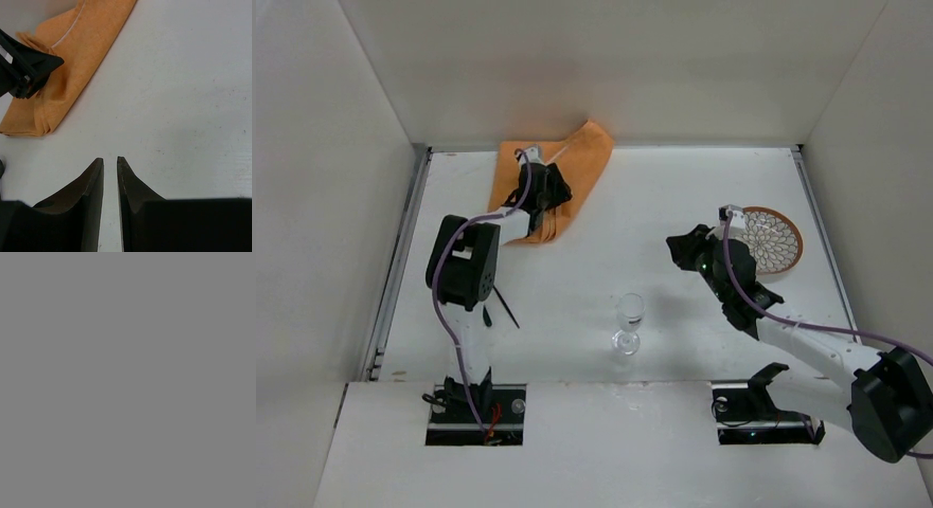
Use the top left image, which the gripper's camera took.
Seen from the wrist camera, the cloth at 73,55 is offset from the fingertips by 9.1 centimetres to the left.
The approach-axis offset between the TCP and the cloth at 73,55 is 36.0 centimetres.
